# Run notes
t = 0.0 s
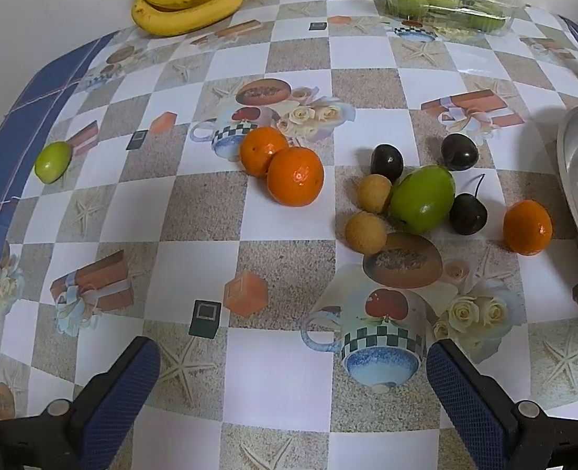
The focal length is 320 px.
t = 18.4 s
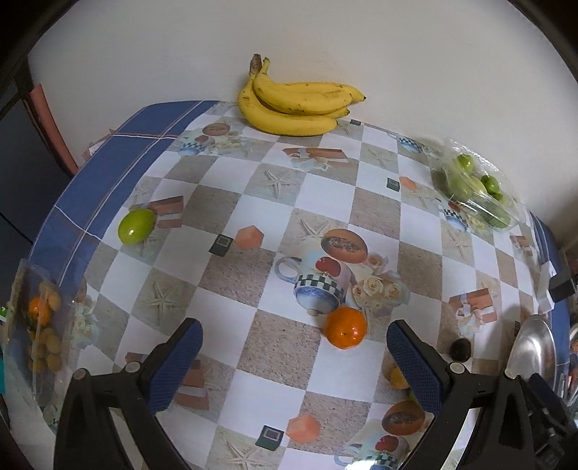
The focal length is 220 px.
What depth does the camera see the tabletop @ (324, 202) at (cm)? The tabletop @ (324, 202) sits about 26.4 cm away.
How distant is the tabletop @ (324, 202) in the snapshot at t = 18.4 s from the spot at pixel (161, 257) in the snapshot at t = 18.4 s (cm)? Roughly 20.6 cm in a straight line.
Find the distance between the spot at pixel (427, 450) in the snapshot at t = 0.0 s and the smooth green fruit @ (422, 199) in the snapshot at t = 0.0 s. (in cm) I get 15.4 cm.
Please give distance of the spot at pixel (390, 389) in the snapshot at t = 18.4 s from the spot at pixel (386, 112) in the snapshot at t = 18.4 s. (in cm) My estimate is 44.3 cm.
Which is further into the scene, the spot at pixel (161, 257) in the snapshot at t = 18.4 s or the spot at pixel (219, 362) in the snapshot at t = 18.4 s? Probably the spot at pixel (161, 257) in the snapshot at t = 18.4 s.
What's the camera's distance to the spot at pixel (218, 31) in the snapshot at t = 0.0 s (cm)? I'd say 36.6 cm.
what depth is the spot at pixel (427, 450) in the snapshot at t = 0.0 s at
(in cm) Its depth is about 14.6 cm.
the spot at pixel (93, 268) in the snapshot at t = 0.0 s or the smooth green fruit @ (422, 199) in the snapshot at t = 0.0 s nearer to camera The smooth green fruit @ (422, 199) in the snapshot at t = 0.0 s is nearer.
